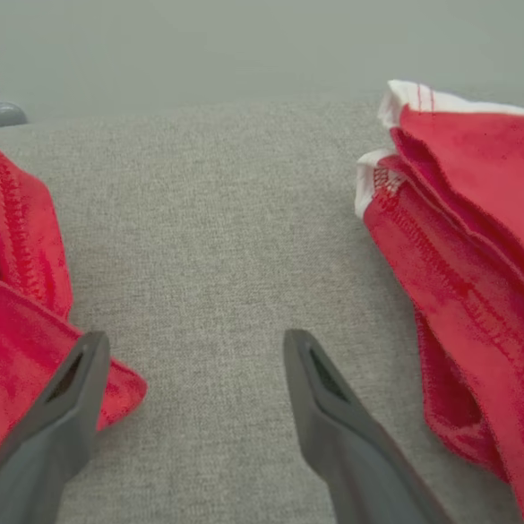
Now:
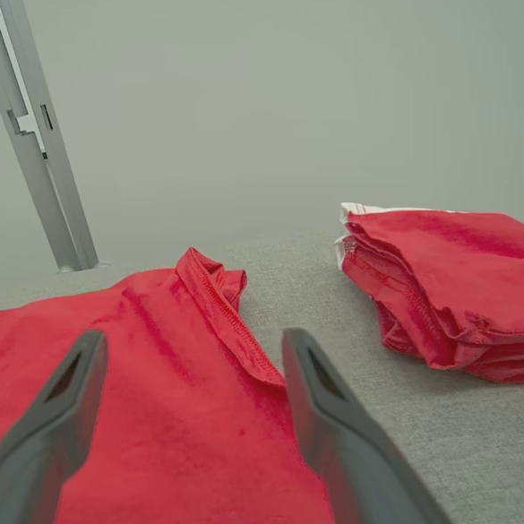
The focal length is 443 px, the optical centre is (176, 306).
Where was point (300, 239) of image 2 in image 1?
[289, 119]
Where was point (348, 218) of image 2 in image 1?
[399, 117]
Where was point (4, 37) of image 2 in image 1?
out of view
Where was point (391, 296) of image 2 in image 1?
[483, 360]
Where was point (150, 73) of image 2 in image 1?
out of view
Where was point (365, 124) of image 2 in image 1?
out of view
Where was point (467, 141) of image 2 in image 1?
out of view
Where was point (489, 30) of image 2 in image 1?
out of view
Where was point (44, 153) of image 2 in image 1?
out of view
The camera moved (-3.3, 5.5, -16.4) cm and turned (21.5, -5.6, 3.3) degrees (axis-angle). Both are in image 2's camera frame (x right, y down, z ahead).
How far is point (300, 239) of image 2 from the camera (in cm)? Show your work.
In image 1: (289, 119)
Lens distortion: small
Corrected for the turn = (289, 119) rotated by (-21.5, 5.6, -3.3) degrees = (320, 286)
Shift in y = 286 - 239 = 47 px
Pixels from centre = 286 - 306 = -20 px
Depth = (focal length · move down - pixels from centre · move ahead) / shift = (443 · 5.5 - (-20) · (-16.4)) / 47 = (2436.5 - 328) / 47 = 2108.5 / 47 = 44.9 cm
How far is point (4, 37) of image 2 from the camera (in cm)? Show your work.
In image 1: out of view, so can't triangulate
Depth by eye ≈ 60.7 cm
